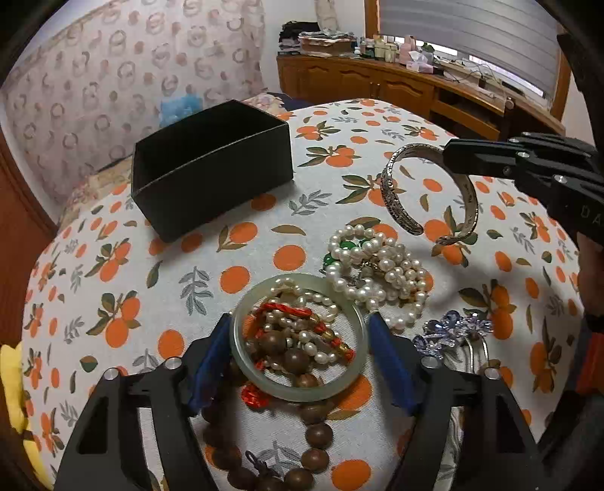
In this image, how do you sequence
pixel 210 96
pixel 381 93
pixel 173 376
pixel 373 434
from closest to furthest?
pixel 173 376
pixel 373 434
pixel 381 93
pixel 210 96

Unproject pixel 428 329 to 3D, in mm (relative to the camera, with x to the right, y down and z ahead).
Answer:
(71, 41, 112)

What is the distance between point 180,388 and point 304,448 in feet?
0.24

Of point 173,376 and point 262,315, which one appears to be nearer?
point 173,376

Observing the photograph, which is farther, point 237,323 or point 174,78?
point 174,78

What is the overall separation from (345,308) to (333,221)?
0.234 ft

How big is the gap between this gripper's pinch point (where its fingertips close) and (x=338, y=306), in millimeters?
22

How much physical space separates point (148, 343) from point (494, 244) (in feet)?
0.92

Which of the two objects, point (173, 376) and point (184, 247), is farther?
point (184, 247)

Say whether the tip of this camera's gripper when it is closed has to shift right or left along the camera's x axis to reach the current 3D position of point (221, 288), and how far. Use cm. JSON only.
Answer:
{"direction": "left", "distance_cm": 5.2}

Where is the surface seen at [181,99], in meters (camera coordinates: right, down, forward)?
(-0.989, -1.292, 1.381)

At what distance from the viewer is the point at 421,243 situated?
6.15 inches

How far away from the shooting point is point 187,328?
12.8cm

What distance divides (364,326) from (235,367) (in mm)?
74

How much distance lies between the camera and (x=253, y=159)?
16.4 centimetres

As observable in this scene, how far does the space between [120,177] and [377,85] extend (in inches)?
60.37

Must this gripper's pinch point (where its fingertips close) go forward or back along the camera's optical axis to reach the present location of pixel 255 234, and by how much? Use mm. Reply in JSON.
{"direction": "forward", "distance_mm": 38}

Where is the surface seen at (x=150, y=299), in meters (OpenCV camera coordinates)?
(-0.110, 0.031, 0.140)

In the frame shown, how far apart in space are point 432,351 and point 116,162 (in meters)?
1.53

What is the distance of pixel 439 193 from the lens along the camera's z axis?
0.617 feet

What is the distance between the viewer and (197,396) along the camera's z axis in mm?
59

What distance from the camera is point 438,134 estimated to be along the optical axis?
0.27 metres

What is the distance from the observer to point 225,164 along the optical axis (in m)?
0.15

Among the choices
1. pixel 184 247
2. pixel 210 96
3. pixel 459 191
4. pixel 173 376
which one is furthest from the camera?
pixel 210 96

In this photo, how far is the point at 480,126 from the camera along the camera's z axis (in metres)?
0.74

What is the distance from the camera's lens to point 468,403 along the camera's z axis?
0.171ft

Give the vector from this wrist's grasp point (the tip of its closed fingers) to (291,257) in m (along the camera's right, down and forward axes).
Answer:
(-0.007, -0.035, 0.025)
